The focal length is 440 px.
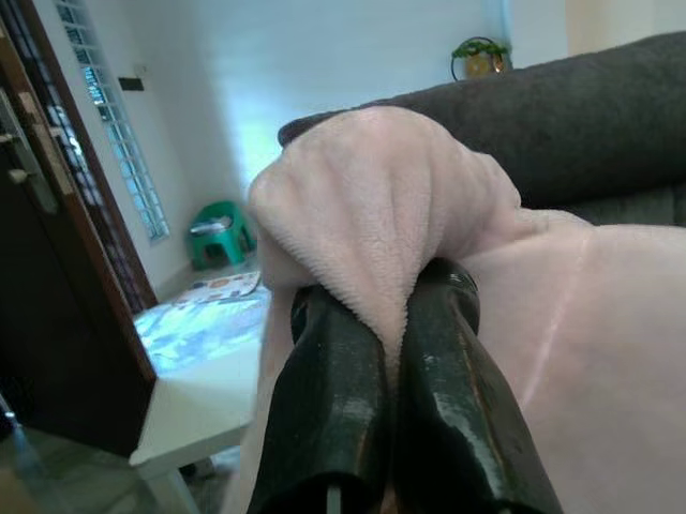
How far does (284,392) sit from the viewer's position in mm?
60

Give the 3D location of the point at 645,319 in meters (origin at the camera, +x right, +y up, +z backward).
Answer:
(0.069, -0.016, -0.100)

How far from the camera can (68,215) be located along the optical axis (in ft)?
3.252

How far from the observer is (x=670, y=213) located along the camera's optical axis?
62.5 centimetres

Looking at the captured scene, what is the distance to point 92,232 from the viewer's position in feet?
3.382

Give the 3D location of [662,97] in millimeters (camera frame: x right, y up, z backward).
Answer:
(435, 211, -595)

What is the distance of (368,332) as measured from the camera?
6.4cm

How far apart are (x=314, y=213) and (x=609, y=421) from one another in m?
0.077

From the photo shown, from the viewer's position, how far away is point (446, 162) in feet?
0.309

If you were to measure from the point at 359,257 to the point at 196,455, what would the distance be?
97.4 centimetres

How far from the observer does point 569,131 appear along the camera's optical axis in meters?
0.605

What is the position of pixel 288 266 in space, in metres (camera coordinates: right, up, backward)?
(-0.011, -0.003, -0.083)

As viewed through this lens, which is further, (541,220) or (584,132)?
(584,132)

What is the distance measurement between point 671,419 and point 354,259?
7.6 cm

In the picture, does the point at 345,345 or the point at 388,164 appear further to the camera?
the point at 388,164

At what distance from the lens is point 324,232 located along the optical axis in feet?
0.246

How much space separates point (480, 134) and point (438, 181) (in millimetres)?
576

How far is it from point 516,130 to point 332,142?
0.600 m

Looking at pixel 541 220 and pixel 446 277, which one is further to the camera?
pixel 541 220

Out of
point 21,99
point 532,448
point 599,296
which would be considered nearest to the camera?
point 532,448

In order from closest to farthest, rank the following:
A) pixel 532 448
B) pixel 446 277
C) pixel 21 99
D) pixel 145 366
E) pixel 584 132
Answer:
1. pixel 532 448
2. pixel 446 277
3. pixel 584 132
4. pixel 21 99
5. pixel 145 366

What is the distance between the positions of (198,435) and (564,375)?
3.080ft

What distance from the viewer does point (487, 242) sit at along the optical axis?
0.113 meters
